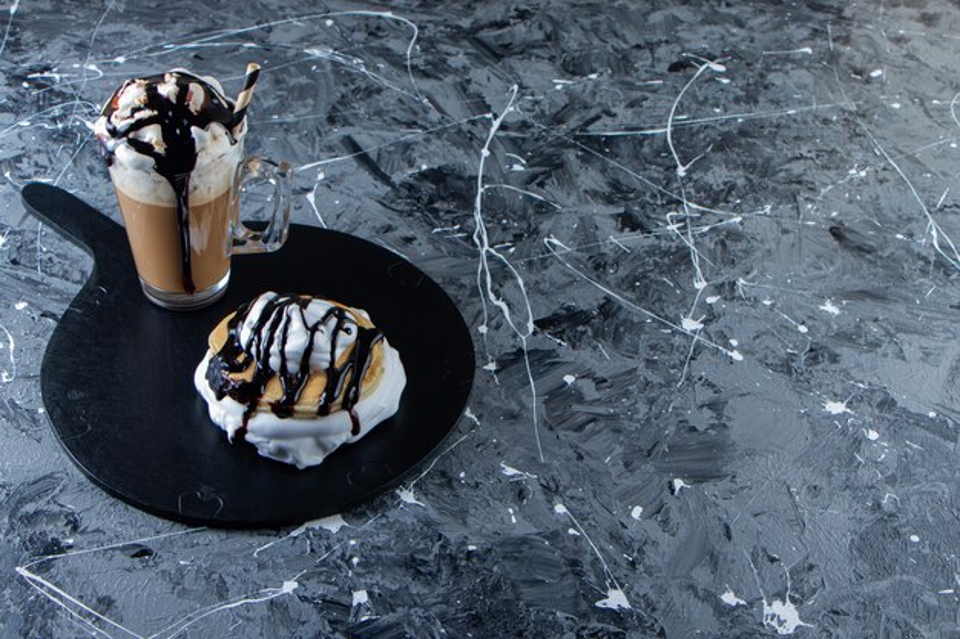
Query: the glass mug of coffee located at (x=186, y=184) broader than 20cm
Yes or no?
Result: no
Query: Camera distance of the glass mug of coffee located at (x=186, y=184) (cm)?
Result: 113.9
